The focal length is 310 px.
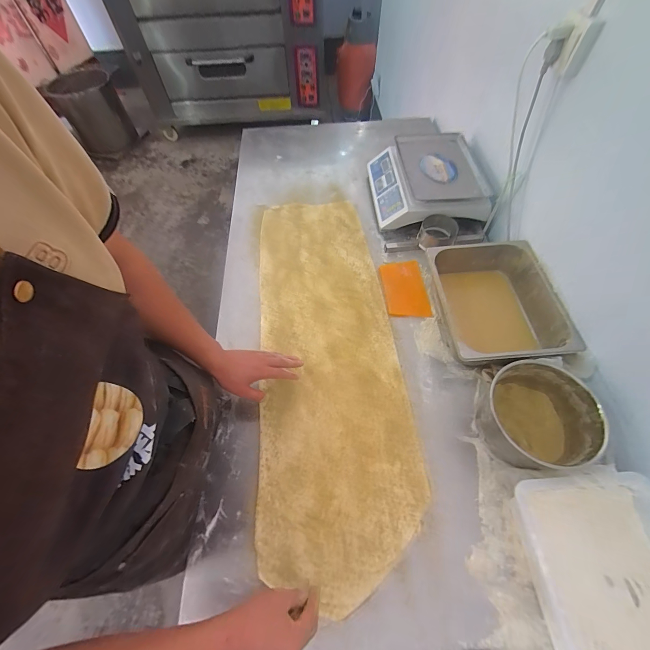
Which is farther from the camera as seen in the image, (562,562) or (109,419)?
(562,562)

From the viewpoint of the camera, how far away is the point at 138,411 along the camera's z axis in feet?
1.06

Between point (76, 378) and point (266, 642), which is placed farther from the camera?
point (266, 642)

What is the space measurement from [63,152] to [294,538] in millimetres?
643

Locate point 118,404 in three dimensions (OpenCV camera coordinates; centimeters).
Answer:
(-21.4, 8.3, 32.4)

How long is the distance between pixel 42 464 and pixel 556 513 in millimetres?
786

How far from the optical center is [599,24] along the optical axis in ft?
1.88

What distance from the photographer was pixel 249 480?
0.63 m

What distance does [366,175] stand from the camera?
1116mm

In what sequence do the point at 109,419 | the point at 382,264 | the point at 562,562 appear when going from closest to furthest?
the point at 109,419, the point at 562,562, the point at 382,264

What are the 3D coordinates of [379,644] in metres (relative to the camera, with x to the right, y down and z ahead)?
(0.088, 0.516, 0.506)

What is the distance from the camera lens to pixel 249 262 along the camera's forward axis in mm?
947

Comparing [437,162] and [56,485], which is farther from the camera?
[437,162]

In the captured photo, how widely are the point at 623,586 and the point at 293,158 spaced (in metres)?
1.45

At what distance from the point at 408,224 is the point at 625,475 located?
0.74 m

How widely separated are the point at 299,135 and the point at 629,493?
1.45 metres

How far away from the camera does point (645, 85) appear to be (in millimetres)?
692

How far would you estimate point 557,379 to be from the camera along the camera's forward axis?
62.4 cm

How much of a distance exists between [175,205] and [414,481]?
101.44 inches

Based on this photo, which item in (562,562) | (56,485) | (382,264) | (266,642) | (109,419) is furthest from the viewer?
(382,264)

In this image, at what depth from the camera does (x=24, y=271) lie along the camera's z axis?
20.4 centimetres

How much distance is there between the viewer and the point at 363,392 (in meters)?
0.71

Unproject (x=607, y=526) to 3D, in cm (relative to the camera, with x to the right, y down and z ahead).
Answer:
(50.1, 35.7, 55.5)
